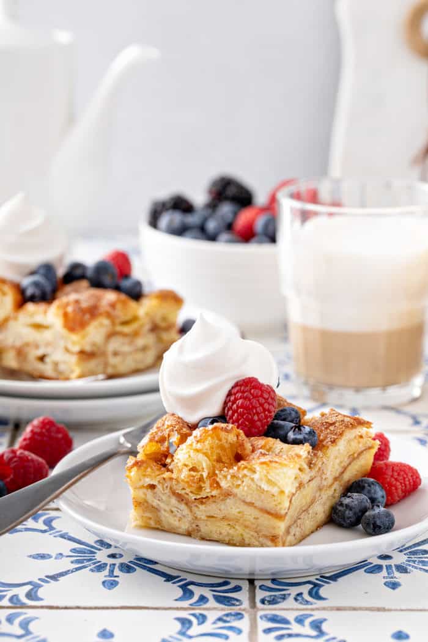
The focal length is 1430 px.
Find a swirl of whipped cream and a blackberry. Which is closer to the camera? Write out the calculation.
Swirl of whipped cream: at (210, 369), depth ≈ 55.8 cm
Blackberry: at (229, 191), depth ≈ 88.4 cm
Compare the depths: 55.8 < 88.4
Answer: swirl of whipped cream
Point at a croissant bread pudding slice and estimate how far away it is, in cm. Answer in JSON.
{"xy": [246, 478], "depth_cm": 52.0}
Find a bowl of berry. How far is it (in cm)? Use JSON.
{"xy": [218, 253], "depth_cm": 80.7}
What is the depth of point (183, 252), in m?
0.819
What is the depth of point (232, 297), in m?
0.817
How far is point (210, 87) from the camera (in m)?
1.173
